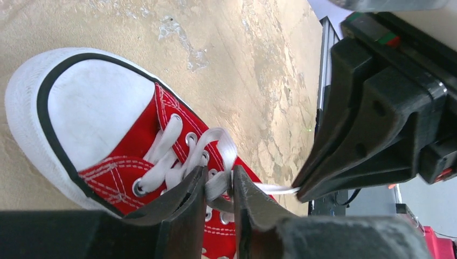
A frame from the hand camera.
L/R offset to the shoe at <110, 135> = left by 5.2 cm
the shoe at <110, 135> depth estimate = 11.3 cm
